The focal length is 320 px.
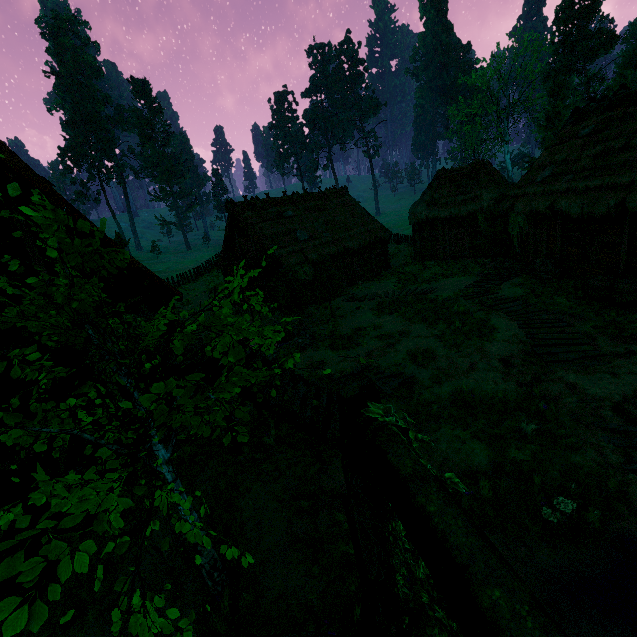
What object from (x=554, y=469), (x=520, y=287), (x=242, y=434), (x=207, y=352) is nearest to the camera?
(x=242, y=434)

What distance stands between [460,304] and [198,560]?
47.2 ft

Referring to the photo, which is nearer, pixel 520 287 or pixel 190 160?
pixel 520 287

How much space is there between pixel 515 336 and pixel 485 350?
142cm

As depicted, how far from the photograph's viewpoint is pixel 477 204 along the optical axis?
21.5 meters

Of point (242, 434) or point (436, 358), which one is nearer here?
point (242, 434)

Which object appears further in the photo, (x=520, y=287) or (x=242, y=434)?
(x=520, y=287)

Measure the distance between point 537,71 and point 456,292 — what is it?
5523cm

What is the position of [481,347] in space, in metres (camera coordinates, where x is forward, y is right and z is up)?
(10.28, 5.25, -0.95)

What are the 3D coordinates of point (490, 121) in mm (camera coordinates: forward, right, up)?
(55875, 30120, 34485)

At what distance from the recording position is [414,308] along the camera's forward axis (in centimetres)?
1579

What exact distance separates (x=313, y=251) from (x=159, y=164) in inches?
2442

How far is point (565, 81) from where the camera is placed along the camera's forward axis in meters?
39.2

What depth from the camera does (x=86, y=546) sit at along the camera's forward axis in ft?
6.12

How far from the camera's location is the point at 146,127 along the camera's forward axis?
2431 inches

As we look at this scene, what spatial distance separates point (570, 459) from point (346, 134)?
76414 mm

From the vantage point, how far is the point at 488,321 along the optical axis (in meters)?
12.0

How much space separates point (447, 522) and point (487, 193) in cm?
2429

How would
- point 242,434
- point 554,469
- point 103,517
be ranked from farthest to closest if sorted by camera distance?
point 554,469 > point 242,434 > point 103,517

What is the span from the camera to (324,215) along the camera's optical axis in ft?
84.9

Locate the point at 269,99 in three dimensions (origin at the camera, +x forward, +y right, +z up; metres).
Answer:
(68.44, -10.59, 47.16)

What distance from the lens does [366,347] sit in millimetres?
12273

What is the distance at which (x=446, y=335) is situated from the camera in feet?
37.7
